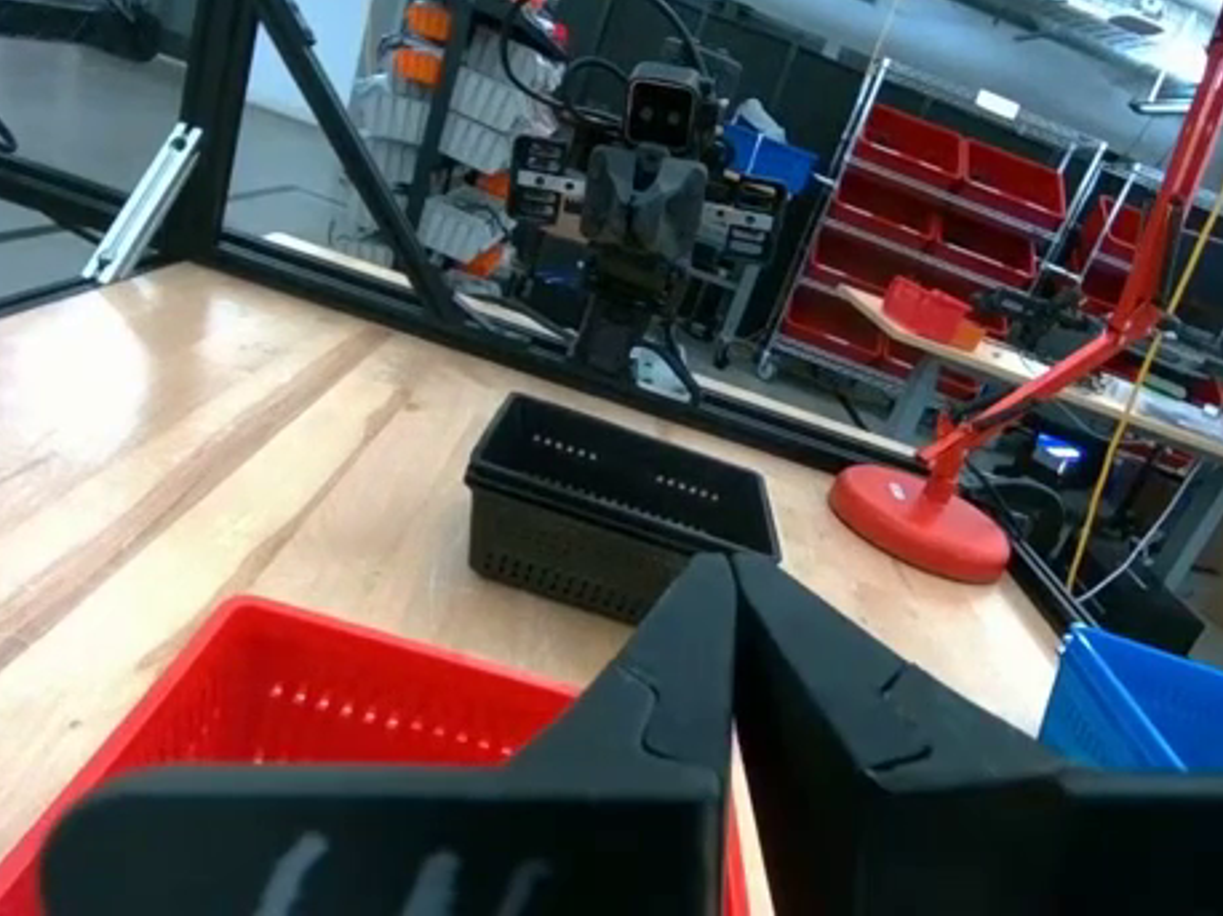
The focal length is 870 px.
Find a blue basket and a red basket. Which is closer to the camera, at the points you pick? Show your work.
Blue basket: at (1205, 717), depth ≈ 44.4 cm
Red basket: at (1016, 185), depth ≈ 404.4 cm
Comparison: 44.4 < 404.4
Answer: blue basket
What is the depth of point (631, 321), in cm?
73.5
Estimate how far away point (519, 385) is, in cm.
70.3
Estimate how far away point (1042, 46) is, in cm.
440.6
